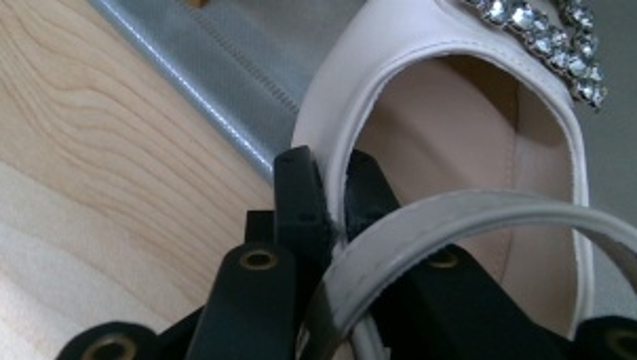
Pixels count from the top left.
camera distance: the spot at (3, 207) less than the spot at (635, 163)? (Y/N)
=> Y
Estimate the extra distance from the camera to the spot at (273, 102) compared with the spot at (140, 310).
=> 26 mm
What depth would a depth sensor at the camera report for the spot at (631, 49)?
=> 210 mm
